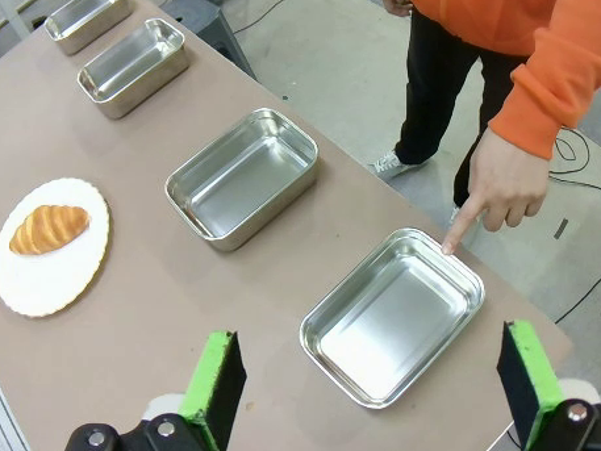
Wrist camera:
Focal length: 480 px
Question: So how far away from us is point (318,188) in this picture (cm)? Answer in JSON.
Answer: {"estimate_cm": 62.3}

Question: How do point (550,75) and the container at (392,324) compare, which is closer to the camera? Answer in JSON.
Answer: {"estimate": "point (550,75)"}

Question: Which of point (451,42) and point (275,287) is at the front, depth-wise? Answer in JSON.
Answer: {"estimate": "point (275,287)"}

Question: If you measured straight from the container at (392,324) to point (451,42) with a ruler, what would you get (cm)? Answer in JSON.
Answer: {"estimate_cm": 71.7}

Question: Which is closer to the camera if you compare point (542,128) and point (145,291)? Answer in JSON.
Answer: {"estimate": "point (542,128)"}

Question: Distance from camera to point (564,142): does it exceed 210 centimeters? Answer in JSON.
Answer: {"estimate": false}

